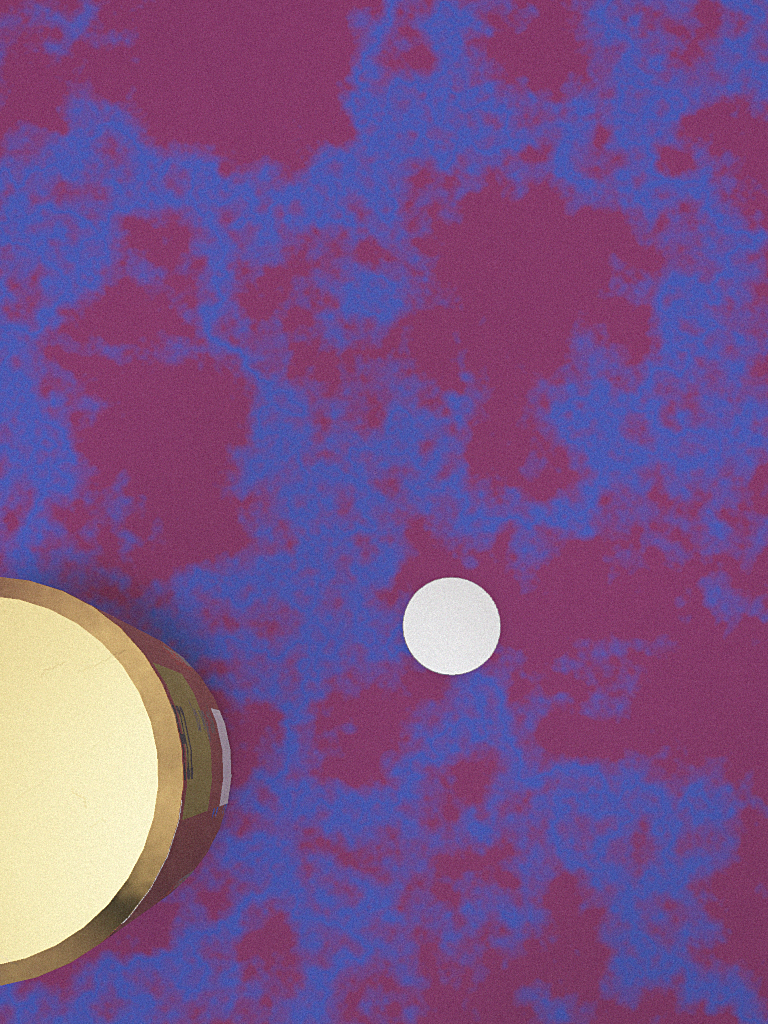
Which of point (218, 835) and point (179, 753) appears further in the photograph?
point (218, 835)

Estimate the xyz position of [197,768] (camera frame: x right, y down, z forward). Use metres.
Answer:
(-0.037, 0.051, 0.319)

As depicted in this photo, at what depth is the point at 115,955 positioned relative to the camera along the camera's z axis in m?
0.393

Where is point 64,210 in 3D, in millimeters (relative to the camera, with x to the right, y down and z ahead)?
(-83, -78, 420)

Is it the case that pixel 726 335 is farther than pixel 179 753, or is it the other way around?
pixel 726 335

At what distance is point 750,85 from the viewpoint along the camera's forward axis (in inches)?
16.79

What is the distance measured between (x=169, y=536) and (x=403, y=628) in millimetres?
64

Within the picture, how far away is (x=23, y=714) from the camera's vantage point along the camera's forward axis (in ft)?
0.959

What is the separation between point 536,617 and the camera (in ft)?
1.331

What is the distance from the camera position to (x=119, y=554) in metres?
0.407

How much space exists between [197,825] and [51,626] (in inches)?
2.45

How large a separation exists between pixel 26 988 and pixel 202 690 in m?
0.087

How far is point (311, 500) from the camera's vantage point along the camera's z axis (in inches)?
16.13

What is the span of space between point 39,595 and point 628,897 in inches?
6.95

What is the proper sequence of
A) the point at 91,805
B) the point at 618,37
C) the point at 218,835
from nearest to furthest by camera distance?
the point at 91,805 < the point at 218,835 < the point at 618,37

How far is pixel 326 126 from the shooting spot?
1.391 feet

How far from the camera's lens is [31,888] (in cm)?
28.8
